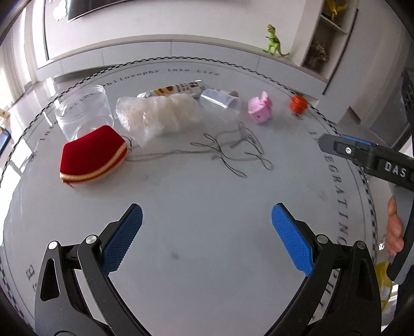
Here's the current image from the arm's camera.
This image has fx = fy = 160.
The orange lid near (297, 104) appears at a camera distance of 28.5 centimetres.
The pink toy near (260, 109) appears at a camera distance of 23.1 centimetres.
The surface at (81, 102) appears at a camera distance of 23.6 centimetres.
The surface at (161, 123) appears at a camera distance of 17.5 centimetres.
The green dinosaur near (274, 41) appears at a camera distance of 86.9 centimetres.
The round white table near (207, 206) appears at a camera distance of 15.6 centimetres.
